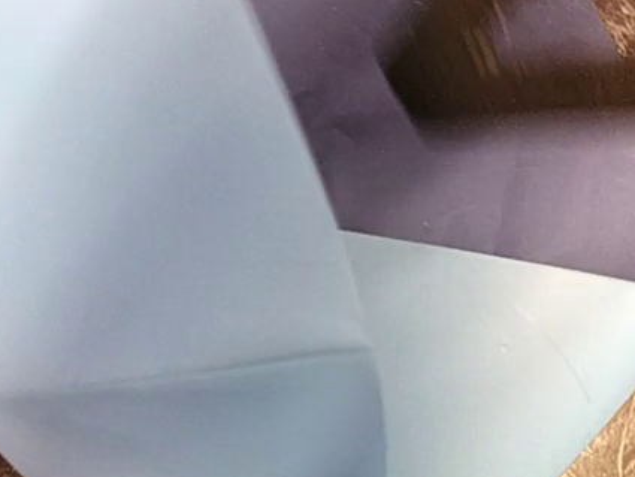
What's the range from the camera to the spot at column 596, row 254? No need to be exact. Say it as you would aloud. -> sixteen centimetres
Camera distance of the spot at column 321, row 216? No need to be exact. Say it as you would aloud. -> sixteen centimetres
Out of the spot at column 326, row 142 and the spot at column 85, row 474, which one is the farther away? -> the spot at column 326, row 142
